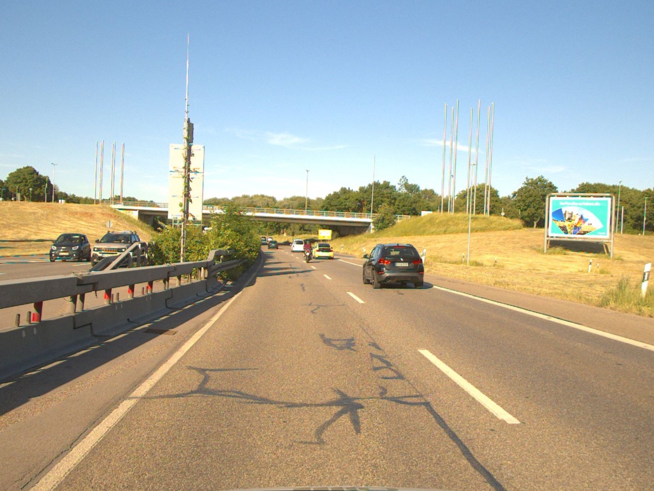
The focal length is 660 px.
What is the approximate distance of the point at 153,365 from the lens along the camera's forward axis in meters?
8.23

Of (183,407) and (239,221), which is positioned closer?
(183,407)

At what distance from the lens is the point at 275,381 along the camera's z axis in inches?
286

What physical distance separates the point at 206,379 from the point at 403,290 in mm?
14892

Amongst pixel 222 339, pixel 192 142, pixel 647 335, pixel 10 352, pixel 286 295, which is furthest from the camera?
pixel 192 142

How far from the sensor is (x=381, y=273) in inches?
878

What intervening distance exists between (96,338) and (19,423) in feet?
13.8

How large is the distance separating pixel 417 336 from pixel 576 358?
8.90 ft

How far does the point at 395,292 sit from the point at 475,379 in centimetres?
1326

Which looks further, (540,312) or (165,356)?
(540,312)

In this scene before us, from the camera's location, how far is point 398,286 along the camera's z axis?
78.7 feet

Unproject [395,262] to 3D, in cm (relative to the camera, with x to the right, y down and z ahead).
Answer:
(231, 55, 2220)

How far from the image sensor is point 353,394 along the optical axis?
6748mm

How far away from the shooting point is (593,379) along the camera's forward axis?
24.9 feet

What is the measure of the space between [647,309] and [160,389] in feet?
40.6

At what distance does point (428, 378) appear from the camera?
299 inches

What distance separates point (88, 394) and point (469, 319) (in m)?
8.88

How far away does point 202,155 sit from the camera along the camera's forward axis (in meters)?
25.4

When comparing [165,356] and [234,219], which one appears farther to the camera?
[234,219]

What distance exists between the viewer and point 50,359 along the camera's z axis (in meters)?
7.82

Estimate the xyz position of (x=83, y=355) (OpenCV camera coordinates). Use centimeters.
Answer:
(-310, 134, 835)

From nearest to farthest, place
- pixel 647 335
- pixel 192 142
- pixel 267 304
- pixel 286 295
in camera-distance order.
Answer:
pixel 647 335 → pixel 267 304 → pixel 286 295 → pixel 192 142

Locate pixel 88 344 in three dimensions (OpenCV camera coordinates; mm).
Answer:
(-3323, 1312, 9118)
